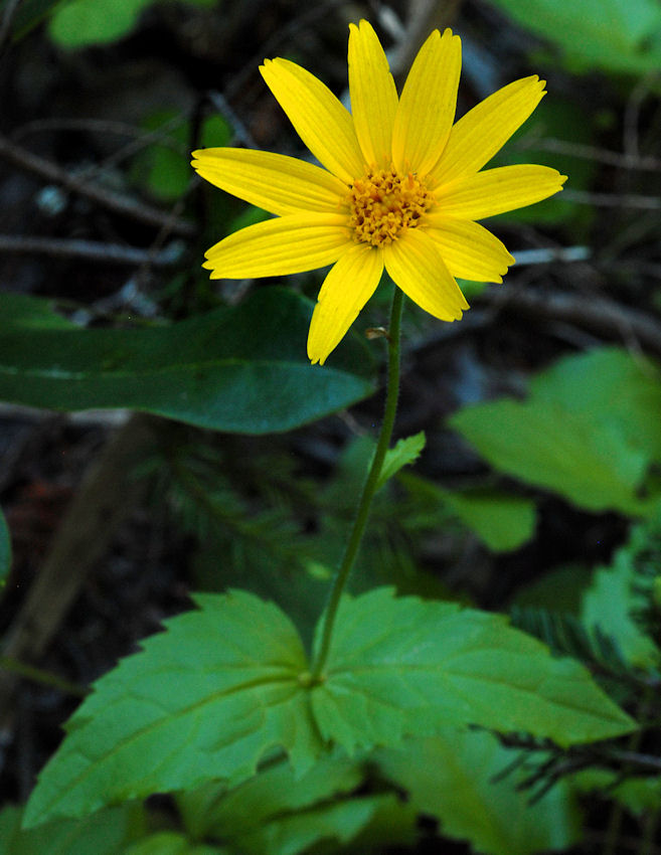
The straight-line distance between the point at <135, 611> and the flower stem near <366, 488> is 12.8 centimetres.
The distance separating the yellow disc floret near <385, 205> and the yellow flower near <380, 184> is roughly 0.5 centimetres.
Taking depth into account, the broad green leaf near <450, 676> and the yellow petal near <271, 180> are 9.1 centimetres apart.
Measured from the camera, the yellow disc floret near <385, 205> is 19.1 centimetres away.
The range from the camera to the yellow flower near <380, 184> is 19.3 centimetres.
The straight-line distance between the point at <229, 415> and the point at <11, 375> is 4.4 centimetres.
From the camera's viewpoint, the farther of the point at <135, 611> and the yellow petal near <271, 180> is the point at <135, 611>.
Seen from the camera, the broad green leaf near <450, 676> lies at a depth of 21.4 centimetres.
